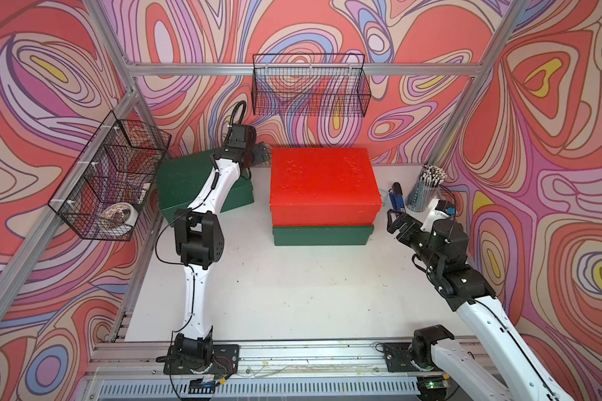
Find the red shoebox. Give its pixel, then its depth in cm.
(307, 188), 83.0 cm
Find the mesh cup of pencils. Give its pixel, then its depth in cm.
(422, 195), 100.4 cm
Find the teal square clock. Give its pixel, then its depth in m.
(385, 198), 1.079 m
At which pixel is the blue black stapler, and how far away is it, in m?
(395, 195), 1.076 m
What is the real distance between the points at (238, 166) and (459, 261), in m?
0.555
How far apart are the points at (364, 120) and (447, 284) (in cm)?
73.7
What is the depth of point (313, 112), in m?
1.076
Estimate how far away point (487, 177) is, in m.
0.906
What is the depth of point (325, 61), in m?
0.923
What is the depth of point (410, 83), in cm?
97.9
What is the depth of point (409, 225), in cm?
66.5
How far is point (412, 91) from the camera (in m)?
1.002
